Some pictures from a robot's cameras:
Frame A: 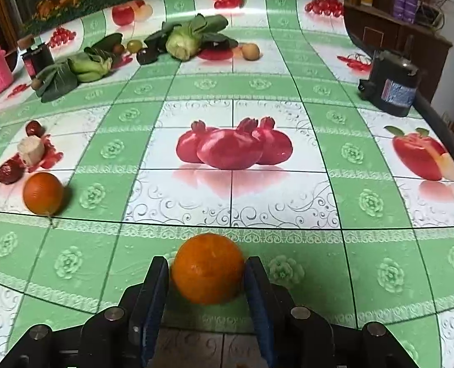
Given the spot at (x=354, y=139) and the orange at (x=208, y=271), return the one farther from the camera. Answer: It's the spot at (x=354, y=139).
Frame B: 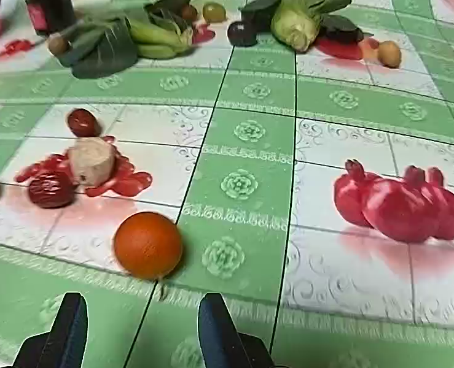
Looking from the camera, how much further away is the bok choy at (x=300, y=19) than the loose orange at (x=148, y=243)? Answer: Around 6.5 inches, I think.
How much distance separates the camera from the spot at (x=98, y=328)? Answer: Looks like 6.1 inches.
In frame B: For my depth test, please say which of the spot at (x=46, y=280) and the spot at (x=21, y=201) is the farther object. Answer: The spot at (x=21, y=201) lies farther out.
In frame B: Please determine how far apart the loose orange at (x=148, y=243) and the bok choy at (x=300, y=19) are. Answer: They're about 10.3 inches apart.
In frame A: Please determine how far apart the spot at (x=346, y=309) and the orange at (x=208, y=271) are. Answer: Somewhere around 3.0 inches.
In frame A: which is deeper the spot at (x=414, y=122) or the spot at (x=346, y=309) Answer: My answer is the spot at (x=414, y=122).
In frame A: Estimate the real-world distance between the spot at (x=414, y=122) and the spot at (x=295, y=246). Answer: roughly 8.6 inches
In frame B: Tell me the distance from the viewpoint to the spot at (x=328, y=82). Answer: About 11.8 inches.
